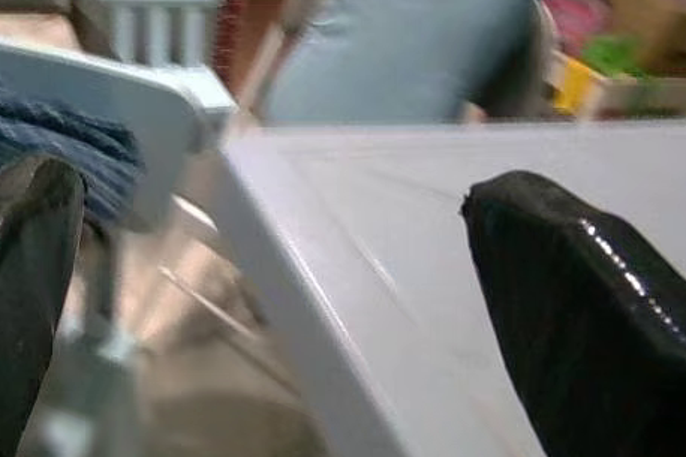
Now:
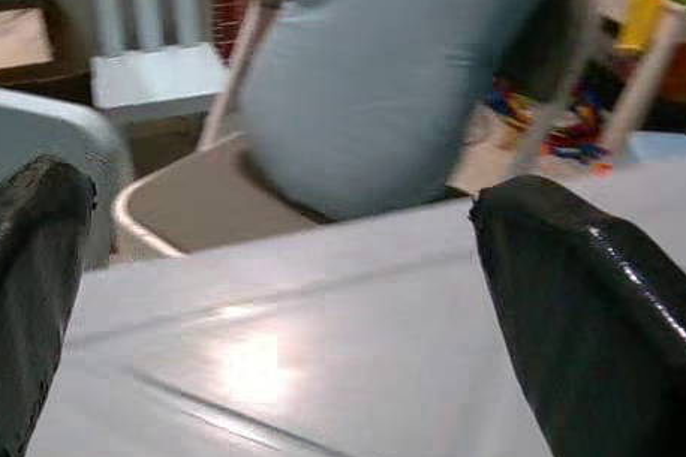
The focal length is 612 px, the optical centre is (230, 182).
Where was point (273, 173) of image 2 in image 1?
hidden
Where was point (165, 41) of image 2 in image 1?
[169, 59]
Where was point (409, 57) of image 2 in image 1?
[410, 79]
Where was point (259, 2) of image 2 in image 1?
[280, 27]
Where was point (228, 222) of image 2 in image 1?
hidden
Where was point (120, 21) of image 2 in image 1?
[132, 36]
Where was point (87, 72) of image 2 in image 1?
hidden
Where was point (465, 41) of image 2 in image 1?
[454, 69]
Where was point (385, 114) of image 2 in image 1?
[388, 122]
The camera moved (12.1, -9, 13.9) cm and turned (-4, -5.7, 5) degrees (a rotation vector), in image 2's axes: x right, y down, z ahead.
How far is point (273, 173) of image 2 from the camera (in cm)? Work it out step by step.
In image 1: hidden, so can't triangulate
Estimated depth ≈ 79.2 cm
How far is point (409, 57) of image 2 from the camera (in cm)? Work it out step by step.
In image 1: (410, 79)
Lens distortion: small
Corrected for the turn = (410, 79) rotated by (4, 5.7, -5) degrees = (470, 11)
Shift in x = 470 - 409 = 61 px
Pixels from centre = 470 - 230 = 240 px
Depth = (focal length × move right - pixels from centre × move ahead) / shift = (612 × 12.1 - 240 × 13.9) / 61 = (7405.2 - 3336) / 61 = 4069.2 / 61 = 66.7 cm
